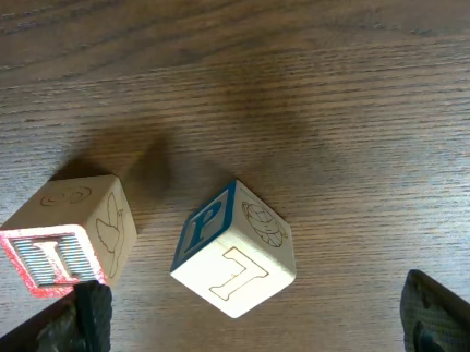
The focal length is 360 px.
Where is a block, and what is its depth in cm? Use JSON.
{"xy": [233, 265], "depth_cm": 11.2}
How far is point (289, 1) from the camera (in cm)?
10.2
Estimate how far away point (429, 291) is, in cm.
8.2
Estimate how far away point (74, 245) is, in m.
0.112
